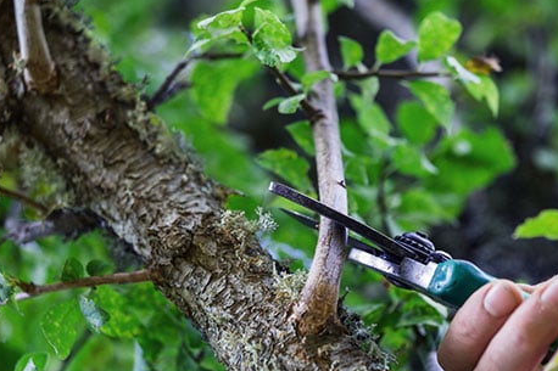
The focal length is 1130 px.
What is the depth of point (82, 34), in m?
0.547
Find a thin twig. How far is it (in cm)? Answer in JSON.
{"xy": [65, 286], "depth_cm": 48.4}
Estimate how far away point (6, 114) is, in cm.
52.3
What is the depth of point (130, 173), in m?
0.511
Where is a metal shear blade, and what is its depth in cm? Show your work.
Pixel: (344, 220)
Endpoints: (271, 184), (419, 258)
Size in pixels = √((419 − 271)² + (258 − 184)²) = 165 px
Real size ≈ 6.6 cm
Distance = focal length × real size / size in pixels = 1130 × 6.6 / 165 = 45.2 cm
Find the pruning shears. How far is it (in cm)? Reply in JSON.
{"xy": [459, 285], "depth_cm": 44.2}
